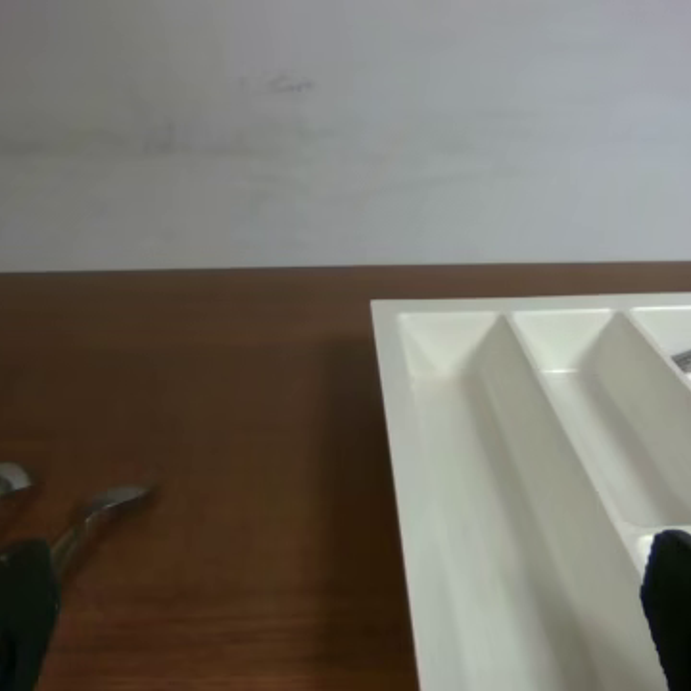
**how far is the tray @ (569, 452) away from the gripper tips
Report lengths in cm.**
24.0 centimetres

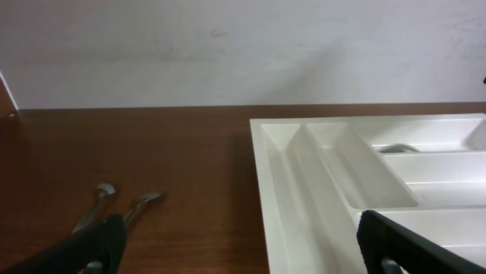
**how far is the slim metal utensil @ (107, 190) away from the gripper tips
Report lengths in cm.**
32.4 centimetres

